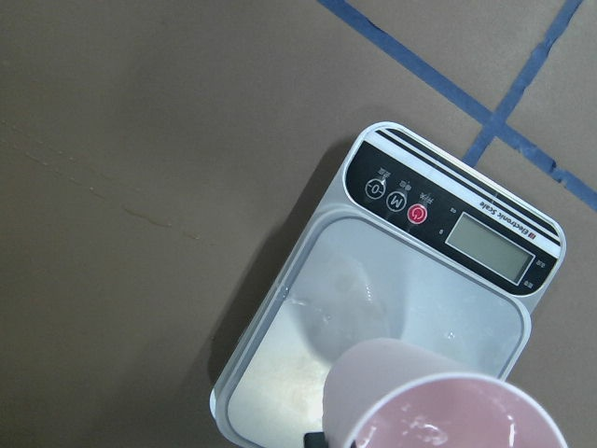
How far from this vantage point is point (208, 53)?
0.252m

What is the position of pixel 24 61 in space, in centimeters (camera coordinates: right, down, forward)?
(-15.6, -9.4, 24.5)

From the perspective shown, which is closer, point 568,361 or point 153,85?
point 153,85

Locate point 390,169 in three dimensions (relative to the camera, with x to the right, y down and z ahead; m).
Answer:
(0.053, -0.033, 0.250)

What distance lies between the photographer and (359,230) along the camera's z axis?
0.239 metres

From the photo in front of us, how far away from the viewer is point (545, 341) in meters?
0.289

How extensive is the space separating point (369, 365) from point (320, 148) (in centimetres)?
13.0

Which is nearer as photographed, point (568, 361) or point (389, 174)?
point (389, 174)

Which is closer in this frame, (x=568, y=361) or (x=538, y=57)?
(x=538, y=57)

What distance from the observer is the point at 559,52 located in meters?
0.268

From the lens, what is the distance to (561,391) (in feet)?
0.966

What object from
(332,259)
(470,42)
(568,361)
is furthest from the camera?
(568,361)

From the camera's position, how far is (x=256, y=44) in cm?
25.4

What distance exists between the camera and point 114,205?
0.257 meters

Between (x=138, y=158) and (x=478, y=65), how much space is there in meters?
0.212

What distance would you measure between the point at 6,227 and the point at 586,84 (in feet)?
1.192

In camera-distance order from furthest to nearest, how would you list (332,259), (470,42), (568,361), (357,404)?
(568,361) > (470,42) > (332,259) > (357,404)

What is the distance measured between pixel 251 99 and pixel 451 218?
0.451ft

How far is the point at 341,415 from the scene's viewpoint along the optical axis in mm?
162

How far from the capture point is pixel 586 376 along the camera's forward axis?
29.5cm

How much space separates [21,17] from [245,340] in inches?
8.71

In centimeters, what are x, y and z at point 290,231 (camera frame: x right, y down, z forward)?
(-0.5, 0.3, 26.7)

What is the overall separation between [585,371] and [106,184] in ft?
1.097
